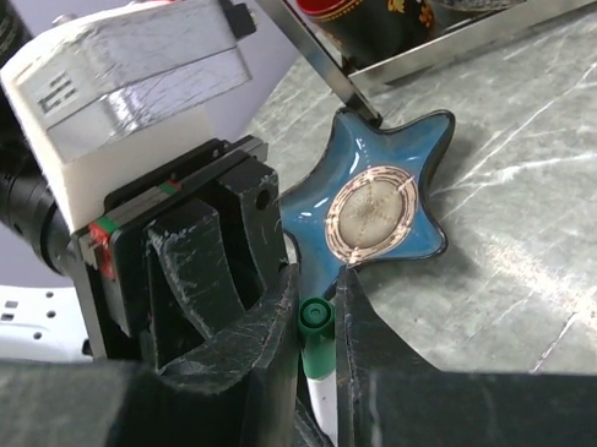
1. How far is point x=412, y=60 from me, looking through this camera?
489 mm
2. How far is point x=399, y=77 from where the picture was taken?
515 mm
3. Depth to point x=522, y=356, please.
331 mm
